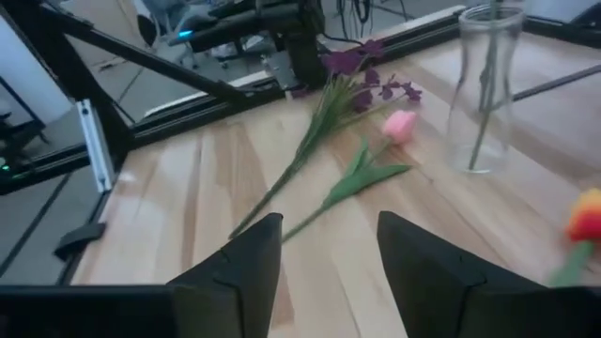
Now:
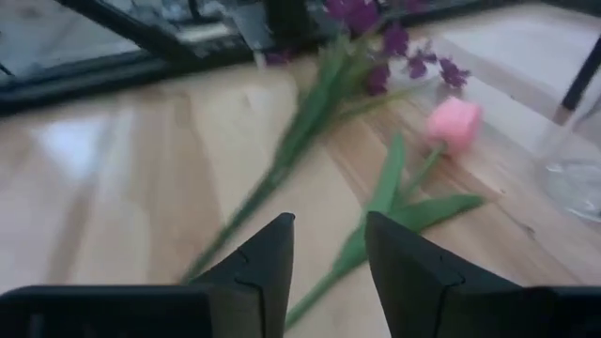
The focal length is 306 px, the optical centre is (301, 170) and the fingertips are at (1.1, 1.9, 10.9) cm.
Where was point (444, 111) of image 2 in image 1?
[392, 119]
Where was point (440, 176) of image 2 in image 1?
[390, 157]
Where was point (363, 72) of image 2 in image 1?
[348, 99]
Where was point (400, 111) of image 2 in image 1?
[375, 120]
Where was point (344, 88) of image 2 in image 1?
[337, 111]
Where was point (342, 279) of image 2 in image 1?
[328, 209]
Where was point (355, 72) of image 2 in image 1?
[344, 100]
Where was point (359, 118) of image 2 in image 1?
[348, 128]
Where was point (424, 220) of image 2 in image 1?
[371, 179]
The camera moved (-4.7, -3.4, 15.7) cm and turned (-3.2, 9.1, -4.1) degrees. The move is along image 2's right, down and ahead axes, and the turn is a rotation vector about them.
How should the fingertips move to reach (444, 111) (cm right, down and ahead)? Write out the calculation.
Same point in image 1: (392, 119)
Lens distortion: small
Corrected for the turn = (392, 119) rotated by (3.2, -9.1, 4.1) degrees = (346, 108)
Disparity in x = 346 − 444 = -98 px
Pixels from centre = 346 − 301 = 45 px
Depth = (focal length × move right − pixels from centre × move ahead) / disparity = (306 × (-4.7) − 45 × 15.7) / (-98) = (-1438.2 − 706.5) / (-98) = -2144.7 / (-98) = 21.9 cm
Right of the camera ≈ 10.4 cm
Down from the camera ≈ -4.3 cm
Offset = (right, down, depth) − fingertips = (10.4, -4.3, 21.9) − (1.1, 1.9, 10.9) = (9.3, -6.2, 11.0) cm
Between the fingers? no
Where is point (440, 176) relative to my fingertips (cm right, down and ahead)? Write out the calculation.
Same point in image 1: (390, 157)
Lens distortion: small
Corrected for the turn = (390, 157) rotated by (3.2, -9.1, 4.1) degrees = (341, 145)
Disparity in x = 341 − 440 = -99 px
Pixels from centre = 341 − 301 = 40 px
Depth = (focal length × move right − pixels from centre × move ahead) / disparity = (306 × (-4.7) − 40 × 15.7) / (-99) = (-1438.2 − 628) / (-99) = -2066.2 / (-99) = 20.9 cm
Right of the camera = (x − centre x) × depth / focal length = (440 − 301) × 20.9 / 306 = 9.5 cm
Down from the camera = (y − centre y) × depth / focal length = (176 − 170) × 20.9 / 306 = 0.4 cm
Offset = (right, down, depth) − fingertips = (9.5, 0.4, 20.9) − (1.1, 1.9, 10.9) = (8.4, -1.5, 10.0) cm
Between the fingers? no
